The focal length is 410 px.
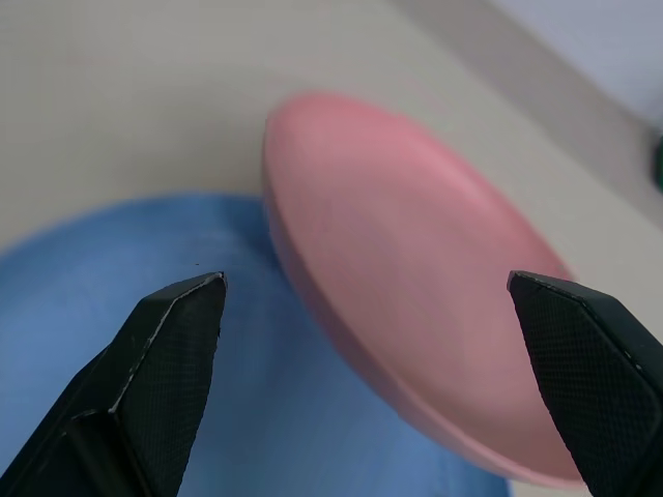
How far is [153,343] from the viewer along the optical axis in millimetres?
65

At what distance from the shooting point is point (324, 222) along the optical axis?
183mm

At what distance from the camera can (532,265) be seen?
239 millimetres

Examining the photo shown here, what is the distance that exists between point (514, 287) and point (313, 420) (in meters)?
0.088

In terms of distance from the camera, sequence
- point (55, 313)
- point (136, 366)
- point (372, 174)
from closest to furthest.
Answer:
1. point (136, 366)
2. point (55, 313)
3. point (372, 174)

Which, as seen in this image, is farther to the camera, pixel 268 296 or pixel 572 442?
pixel 268 296

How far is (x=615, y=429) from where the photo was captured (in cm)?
6.5

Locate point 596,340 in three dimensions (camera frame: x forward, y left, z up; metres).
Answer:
(0.069, -0.045, -0.015)

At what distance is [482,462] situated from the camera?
0.121 metres

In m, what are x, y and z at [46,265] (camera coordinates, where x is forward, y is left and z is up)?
(0.131, 0.092, -0.005)

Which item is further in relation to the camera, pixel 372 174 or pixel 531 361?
pixel 372 174

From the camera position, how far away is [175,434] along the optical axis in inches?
2.77

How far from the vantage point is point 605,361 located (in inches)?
2.63

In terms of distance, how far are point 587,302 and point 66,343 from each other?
0.143m

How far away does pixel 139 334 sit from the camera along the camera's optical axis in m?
0.066

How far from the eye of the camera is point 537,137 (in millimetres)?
379

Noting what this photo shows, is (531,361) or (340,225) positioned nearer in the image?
(531,361)

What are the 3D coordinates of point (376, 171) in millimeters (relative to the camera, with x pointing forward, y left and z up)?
(219, -24, 42)

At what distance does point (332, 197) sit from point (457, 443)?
0.117m

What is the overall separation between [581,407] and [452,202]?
17.7 centimetres

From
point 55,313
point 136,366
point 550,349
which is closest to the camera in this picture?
point 136,366

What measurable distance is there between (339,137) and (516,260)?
0.125m

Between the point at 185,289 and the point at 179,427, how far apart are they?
0.025 m
